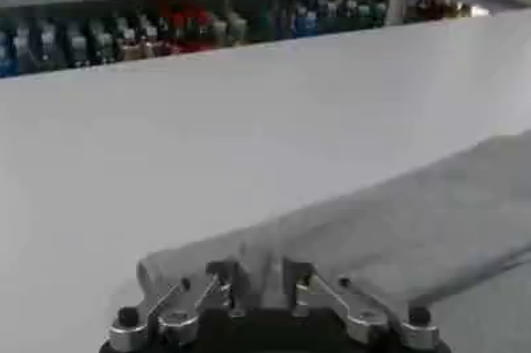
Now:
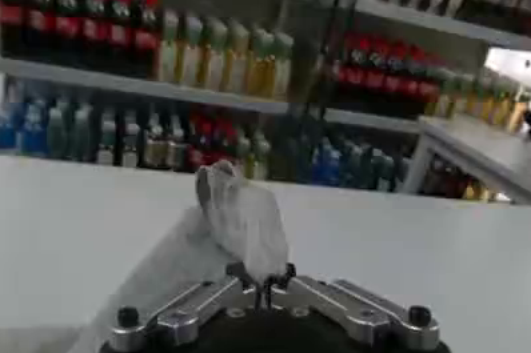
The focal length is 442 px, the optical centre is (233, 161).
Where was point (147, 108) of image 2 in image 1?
[111, 15]
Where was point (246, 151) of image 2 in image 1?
[223, 33]
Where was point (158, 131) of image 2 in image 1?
[130, 35]
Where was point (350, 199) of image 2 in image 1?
[357, 40]
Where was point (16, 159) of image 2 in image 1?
[25, 78]
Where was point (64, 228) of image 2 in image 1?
[109, 125]
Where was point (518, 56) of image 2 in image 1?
out of view
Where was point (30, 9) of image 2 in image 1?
out of view
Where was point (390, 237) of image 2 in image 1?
[407, 64]
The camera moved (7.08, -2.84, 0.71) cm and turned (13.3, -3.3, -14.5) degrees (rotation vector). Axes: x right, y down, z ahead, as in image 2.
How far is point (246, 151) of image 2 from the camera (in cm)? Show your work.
Same point in image 1: (223, 33)
Lens distortion: small
Corrected for the turn = (223, 33) rotated by (-13.3, 3.3, 14.5) degrees = (267, 142)
Disparity in x = 267 - 246 = 21 px
Pixels from centre = 267 - 233 = 34 px
Depth = (focal length * move right - pixels from centre * move ahead) / disparity = (442 * 7.08 - 34 * 0.71) / 21 = (3129.36 - 24.14) / 21 = 3105.22 / 21 = 147.9 cm
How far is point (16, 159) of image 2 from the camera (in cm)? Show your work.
Same point in image 1: (25, 78)
Lens distortion: small
Corrected for the turn = (25, 78) rotated by (-13.3, 3.3, 14.5) degrees = (74, 138)
Disparity in x = 74 - 16 = 58 px
Pixels from centre = 74 - 233 = -159 px
Depth = (focal length * move right - pixels from centre * move ahead) / disparity = (442 * 7.08 - (-159) * 0.71) / 58 = (3129.36 - (-112.89)) / 58 = 3242.25 / 58 = 55.9 cm
